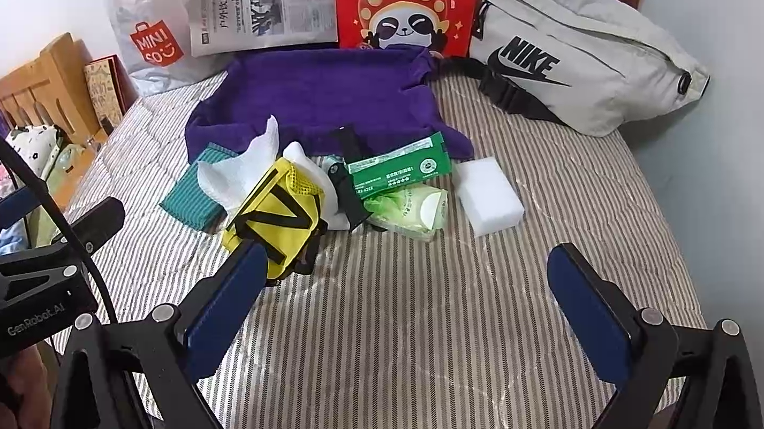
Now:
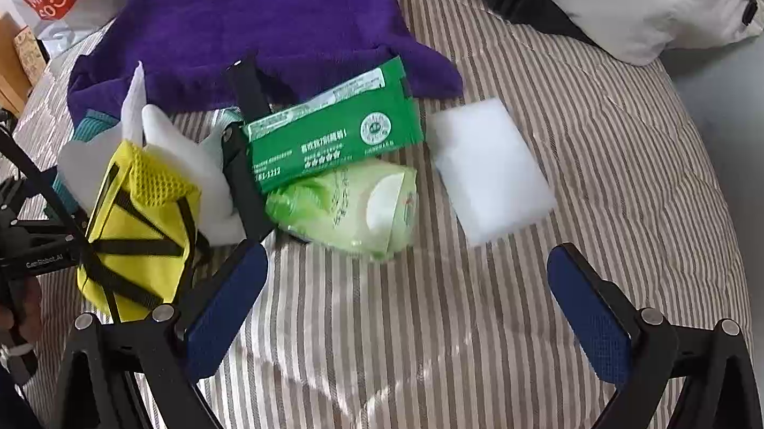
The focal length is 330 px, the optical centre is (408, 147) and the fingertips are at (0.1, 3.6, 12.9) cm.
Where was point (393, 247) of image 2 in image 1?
[435, 227]
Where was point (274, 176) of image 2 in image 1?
[369, 191]
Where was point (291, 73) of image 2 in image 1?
[372, 138]
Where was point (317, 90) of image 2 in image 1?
[391, 149]
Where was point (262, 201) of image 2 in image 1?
[361, 203]
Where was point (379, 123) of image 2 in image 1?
[430, 163]
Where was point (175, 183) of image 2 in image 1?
[313, 186]
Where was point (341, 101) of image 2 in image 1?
[408, 153]
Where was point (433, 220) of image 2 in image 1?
[456, 222]
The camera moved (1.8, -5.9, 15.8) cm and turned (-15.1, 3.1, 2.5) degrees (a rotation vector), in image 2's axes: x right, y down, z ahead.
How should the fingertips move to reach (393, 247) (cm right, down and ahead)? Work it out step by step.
In image 1: (435, 227)
Lens distortion: small
Corrected for the turn = (435, 227) rotated by (15.1, -3.1, -2.5) degrees = (418, 138)
Parallax in y = 138 − 247 = -109 px
Pixels from centre = 138 − 147 = -9 px
Depth = (focal length × move down − pixels from centre × move ahead) / parallax = (330 × (-5.9) − (-9) × 15.8) / (-109) = (-1947 − (-142.2)) / (-109) = -1804.8 / (-109) = 16.6 cm
Right of the camera ≈ -0.7 cm
Down from the camera ≈ 5.2 cm
Offset = (right, down, depth) − fingertips = (-0.7, 5.2, 16.6) − (0.1, 3.6, 12.9) = (-0.8, 1.6, 3.7) cm
If I closed now, would that point be between the fingertips? no
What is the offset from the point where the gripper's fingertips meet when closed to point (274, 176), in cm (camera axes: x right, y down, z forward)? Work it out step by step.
In image 1: (369, 191)
Lens distortion: too large to triangulate
Estimated depth ≈ 17.6 cm
Right of the camera ≈ -7.6 cm
Down from the camera ≈ 1.7 cm
Offset = (right, down, depth) − fingertips = (-7.6, 1.7, 17.6) − (0.1, 3.6, 12.9) = (-7.7, -1.9, 4.7) cm
If I closed now, would that point be between the fingertips? no
